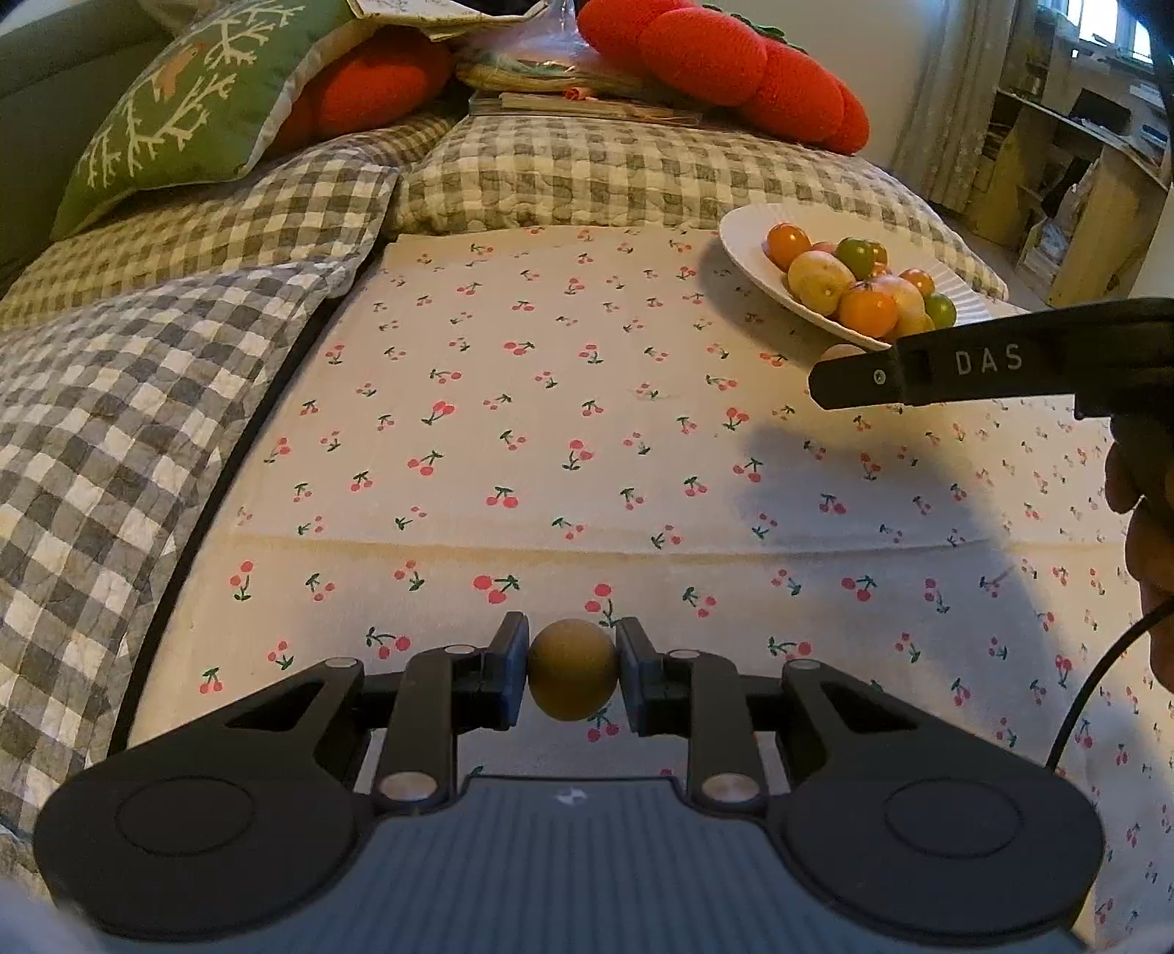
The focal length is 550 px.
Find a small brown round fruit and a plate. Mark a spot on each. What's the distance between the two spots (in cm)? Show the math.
Small brown round fruit: at (573, 668), depth ≈ 12.5 cm
Plate: at (741, 242), depth ≈ 33.2 cm
Difference across the image ≈ 24.6 cm
Depth difference = 33.2 − 12.5 = 20.7 cm
Total distance = √(difference across the image² + depth difference²) = √(24.6² + 20.7²) = 32.2 cm
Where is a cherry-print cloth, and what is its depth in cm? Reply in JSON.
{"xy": [558, 412], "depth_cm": 27.1}
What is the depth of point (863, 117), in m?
0.455
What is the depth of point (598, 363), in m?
0.295
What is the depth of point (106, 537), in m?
0.167
